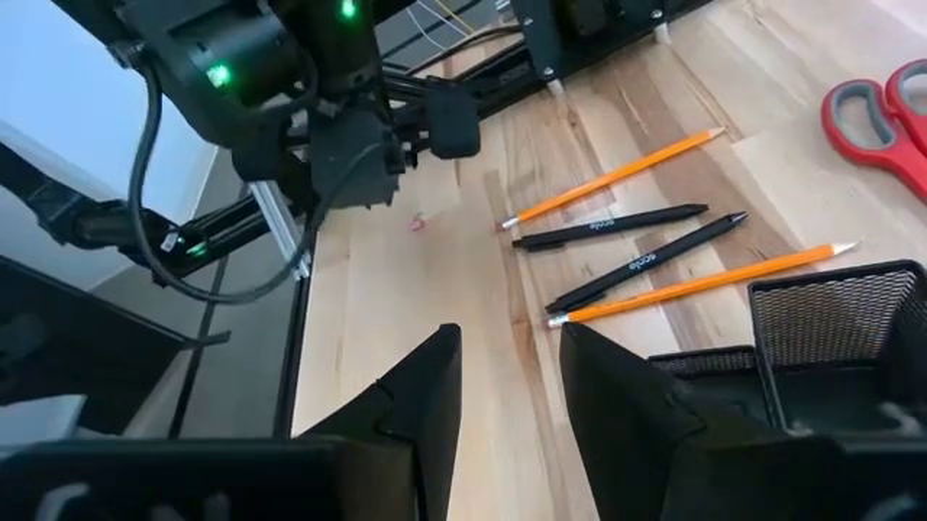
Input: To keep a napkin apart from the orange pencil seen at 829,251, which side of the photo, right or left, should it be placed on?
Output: Left.
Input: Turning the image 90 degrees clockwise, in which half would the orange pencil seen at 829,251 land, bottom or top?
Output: Bottom.
